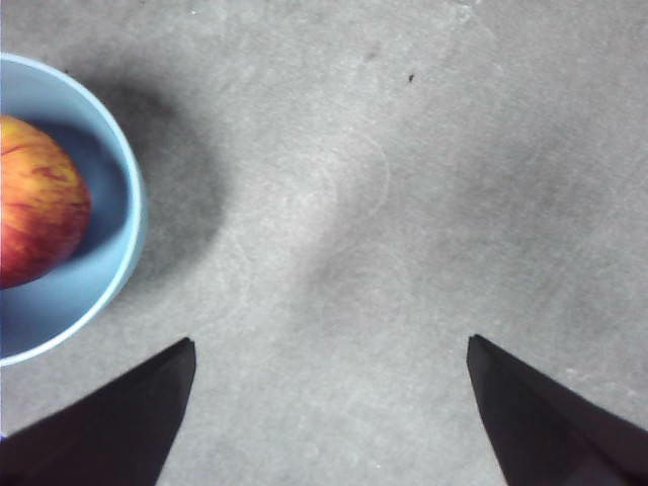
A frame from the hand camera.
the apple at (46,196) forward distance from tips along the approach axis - 6 centimeters
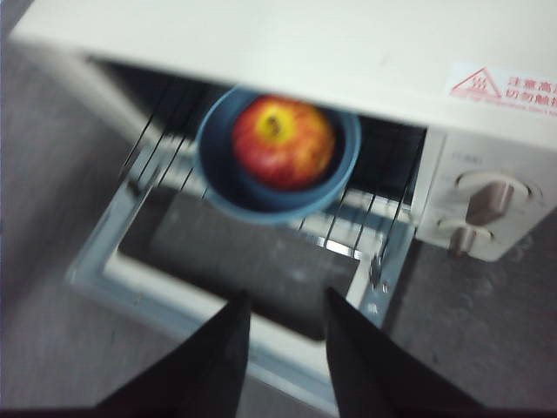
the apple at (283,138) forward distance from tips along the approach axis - 16 centimeters
